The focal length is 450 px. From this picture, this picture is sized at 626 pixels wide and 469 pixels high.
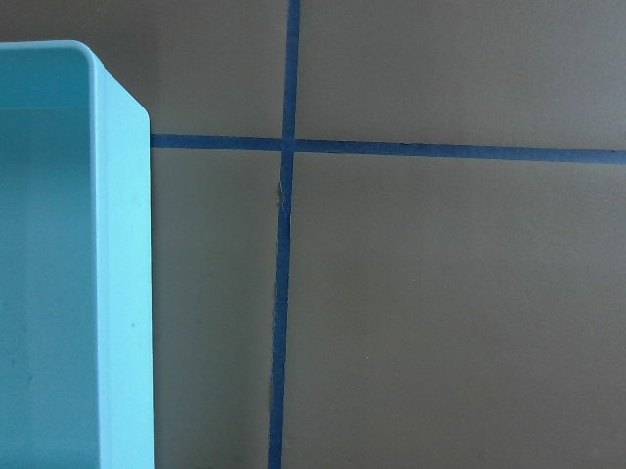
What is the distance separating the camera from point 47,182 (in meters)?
0.346

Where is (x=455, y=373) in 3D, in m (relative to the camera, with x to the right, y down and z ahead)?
(0.109, 0.109, 0.349)

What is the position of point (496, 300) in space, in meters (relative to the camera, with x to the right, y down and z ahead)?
(0.140, 0.052, 0.347)

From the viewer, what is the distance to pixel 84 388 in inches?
13.77

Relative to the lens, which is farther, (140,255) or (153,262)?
(153,262)

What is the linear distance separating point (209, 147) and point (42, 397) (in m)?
0.234

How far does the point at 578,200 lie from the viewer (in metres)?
0.345

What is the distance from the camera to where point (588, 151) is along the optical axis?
34.4cm

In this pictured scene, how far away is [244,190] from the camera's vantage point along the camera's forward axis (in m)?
0.348

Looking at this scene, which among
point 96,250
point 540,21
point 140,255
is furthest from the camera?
point 540,21

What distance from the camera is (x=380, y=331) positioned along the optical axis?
349mm

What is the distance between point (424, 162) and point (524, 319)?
0.143 metres

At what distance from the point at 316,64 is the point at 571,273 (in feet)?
0.827

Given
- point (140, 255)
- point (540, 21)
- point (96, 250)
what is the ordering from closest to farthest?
1. point (96, 250)
2. point (140, 255)
3. point (540, 21)

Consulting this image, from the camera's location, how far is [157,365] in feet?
1.153

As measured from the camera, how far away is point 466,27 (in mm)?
343

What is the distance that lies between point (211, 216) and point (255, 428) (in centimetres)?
16.8

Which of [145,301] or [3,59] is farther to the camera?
[145,301]

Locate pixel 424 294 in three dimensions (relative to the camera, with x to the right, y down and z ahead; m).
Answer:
(0.084, 0.047, 0.348)

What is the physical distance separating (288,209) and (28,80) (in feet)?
0.627

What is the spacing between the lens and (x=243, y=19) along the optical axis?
345mm

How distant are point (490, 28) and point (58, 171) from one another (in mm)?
347
